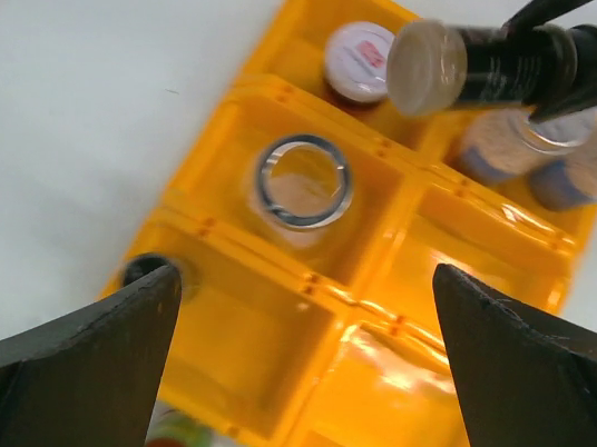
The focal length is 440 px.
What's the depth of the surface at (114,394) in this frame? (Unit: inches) 4.0
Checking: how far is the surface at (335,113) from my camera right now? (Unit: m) 0.341
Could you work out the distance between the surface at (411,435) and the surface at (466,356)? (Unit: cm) 30.8
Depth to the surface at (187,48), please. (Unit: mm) 422
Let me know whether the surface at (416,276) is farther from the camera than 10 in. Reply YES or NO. YES
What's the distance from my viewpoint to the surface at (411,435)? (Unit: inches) 15.0
